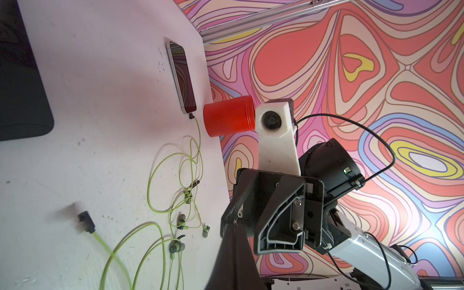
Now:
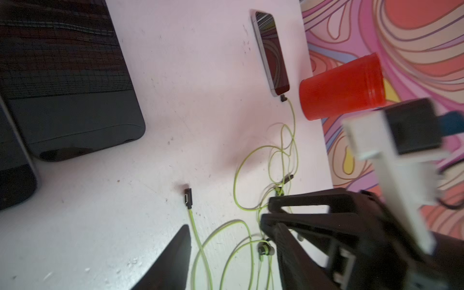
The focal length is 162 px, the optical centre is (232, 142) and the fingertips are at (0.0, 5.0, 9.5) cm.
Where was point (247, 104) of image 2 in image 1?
[160, 116]
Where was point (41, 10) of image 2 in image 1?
out of view
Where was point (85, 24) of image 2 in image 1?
out of view
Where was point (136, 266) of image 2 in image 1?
[27, 284]
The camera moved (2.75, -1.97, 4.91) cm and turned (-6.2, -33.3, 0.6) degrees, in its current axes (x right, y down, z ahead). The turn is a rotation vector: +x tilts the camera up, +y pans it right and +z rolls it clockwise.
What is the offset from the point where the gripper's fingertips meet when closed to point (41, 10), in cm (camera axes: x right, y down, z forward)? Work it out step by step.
Same point in image 1: out of view, so can't triangulate
Estimated depth ≈ 11.2 cm
Right of the camera ≈ -13.3 cm
Down from the camera ≈ -8.6 cm
From the fingertips = (right, down, depth) − fingertips = (-13.3, -8.6, 11.2) − (0.0, 5.0, 9.5) = (-13.3, -13.6, 1.7) cm
Would closing now pinch that exact spot? no
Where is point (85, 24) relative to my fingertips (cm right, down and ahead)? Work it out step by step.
Same point in image 1: out of view, so can't triangulate
Estimated depth ≈ 12.7 cm
Right of the camera ≈ -11.6 cm
Down from the camera ≈ -8.7 cm
From the fingertips = (right, down, depth) − fingertips = (-11.6, -8.7, 12.7) − (0.0, 5.0, 9.5) = (-11.6, -13.7, 3.2) cm
Would closing now pinch that exact spot? no
